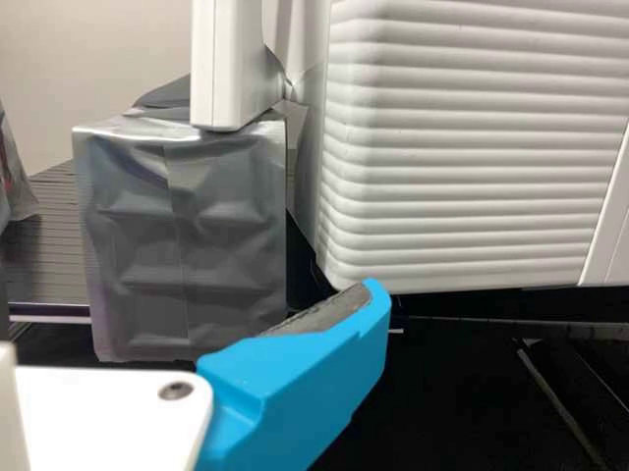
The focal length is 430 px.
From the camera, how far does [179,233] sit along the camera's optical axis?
211 mm

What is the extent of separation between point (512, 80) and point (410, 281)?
0.310 feet

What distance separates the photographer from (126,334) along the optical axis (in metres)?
0.238

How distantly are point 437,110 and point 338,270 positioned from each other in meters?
0.082

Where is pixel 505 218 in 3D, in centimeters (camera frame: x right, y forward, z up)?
(8.6, 19.3, 0.8)

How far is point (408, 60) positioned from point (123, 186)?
0.453ft

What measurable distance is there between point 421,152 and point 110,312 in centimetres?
18.1

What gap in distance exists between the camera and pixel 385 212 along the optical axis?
0.613 ft

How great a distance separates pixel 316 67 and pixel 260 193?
0.068m

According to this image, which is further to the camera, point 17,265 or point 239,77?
point 17,265

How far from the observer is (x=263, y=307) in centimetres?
22.6

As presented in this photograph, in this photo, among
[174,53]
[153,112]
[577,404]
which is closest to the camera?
[153,112]

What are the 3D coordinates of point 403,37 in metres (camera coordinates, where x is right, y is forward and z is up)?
(0.032, 0.157, 0.072)

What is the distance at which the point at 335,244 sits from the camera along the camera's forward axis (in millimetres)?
199

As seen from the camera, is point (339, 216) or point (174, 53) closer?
point (339, 216)

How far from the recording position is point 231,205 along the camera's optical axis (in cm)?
20.3

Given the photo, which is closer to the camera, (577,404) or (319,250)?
(319,250)

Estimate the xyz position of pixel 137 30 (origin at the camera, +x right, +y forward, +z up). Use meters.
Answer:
(-0.319, 0.784, 0.372)

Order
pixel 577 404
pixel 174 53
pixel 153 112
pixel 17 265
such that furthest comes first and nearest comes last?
pixel 174 53 > pixel 577 404 > pixel 17 265 > pixel 153 112

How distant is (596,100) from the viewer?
0.173 meters

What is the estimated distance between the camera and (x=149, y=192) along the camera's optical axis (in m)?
0.203

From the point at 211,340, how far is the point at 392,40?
0.569 ft

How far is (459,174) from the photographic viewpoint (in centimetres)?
18.2
